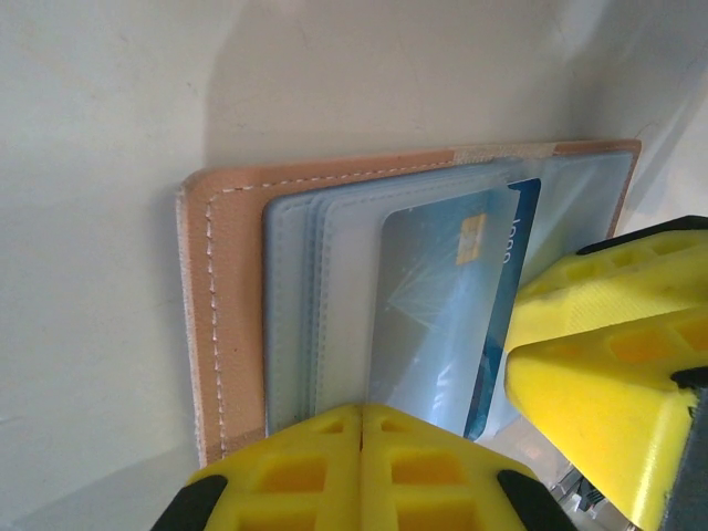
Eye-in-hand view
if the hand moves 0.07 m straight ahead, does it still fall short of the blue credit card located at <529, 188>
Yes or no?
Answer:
no
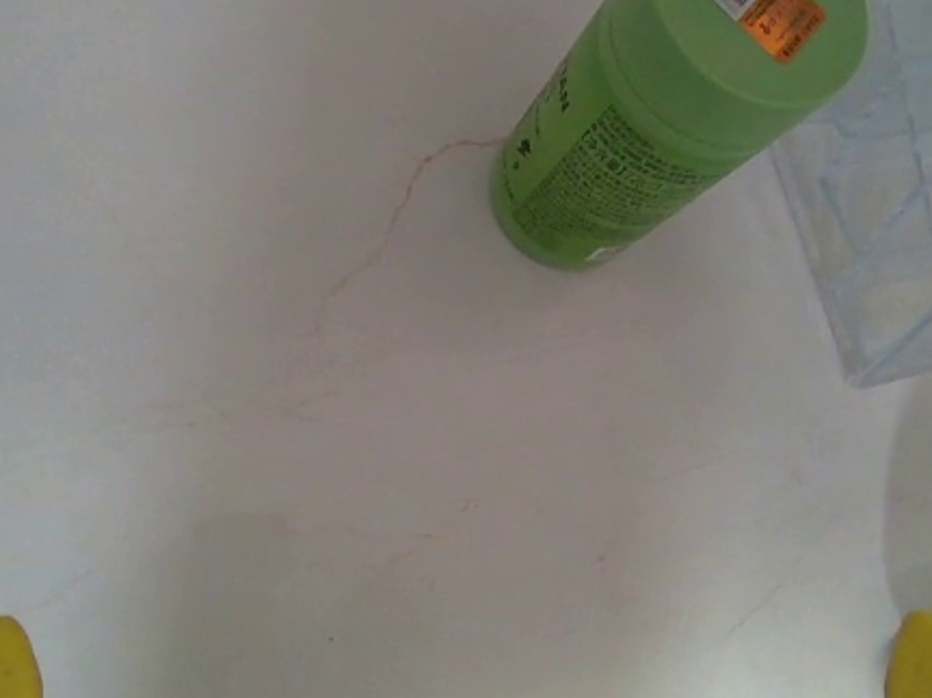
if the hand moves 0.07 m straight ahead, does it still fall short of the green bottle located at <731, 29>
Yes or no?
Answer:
yes
